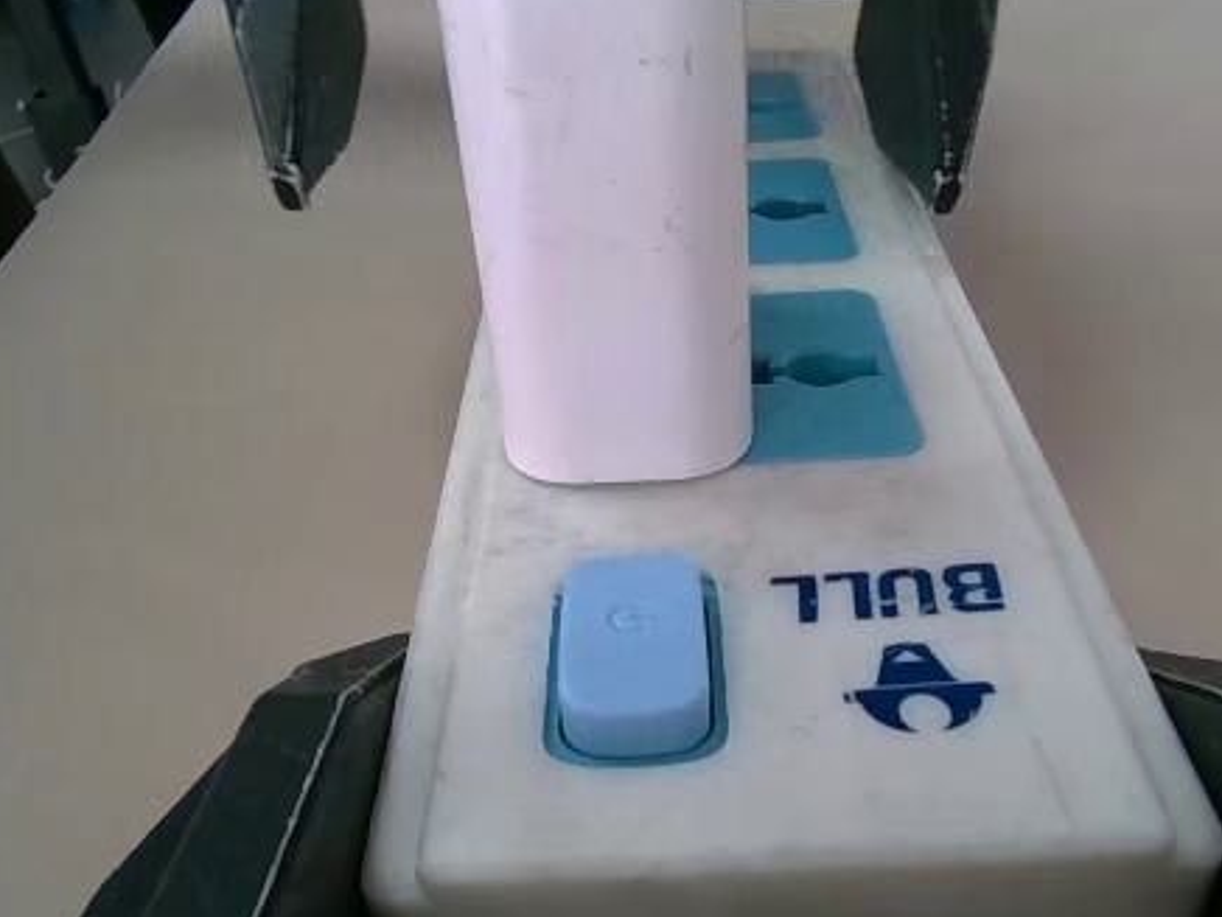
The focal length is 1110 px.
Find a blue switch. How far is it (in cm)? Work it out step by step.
Position in the image: (632, 651)
Edges: (557, 662), (708, 652)
Size in the image = √((708 − 557)² + (662 − 652)²) = 151 px
Actual size ≈ 1.0 cm
Distance = focal length × actual size ÷ size in the image = 1110 × 1.0 ÷ 151 = 7.4 cm
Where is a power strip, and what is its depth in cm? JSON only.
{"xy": [943, 809], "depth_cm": 7.0}
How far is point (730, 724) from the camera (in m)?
0.077
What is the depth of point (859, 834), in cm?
6.9
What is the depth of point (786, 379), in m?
0.109
